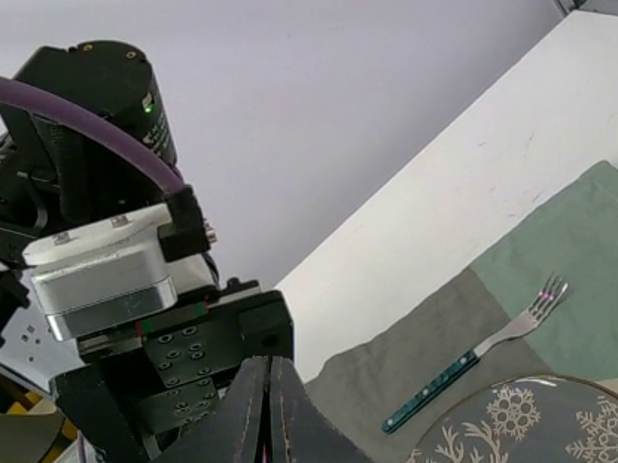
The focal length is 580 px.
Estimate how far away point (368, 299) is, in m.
0.72
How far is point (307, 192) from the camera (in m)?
0.93
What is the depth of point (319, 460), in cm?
8.1
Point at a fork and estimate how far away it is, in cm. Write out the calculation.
Pixel: (554, 291)
Edge pixels: (395, 431), (564, 283)
Apparent size = sqrt((564 - 395)^2 + (431 - 283)^2) = 225 px
Physical size: about 20.4 cm
Depth = focal length * physical size / apparent size = 580 * 20.4 / 225 = 52.6 cm
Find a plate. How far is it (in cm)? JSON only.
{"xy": [533, 432], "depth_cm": 44.3}
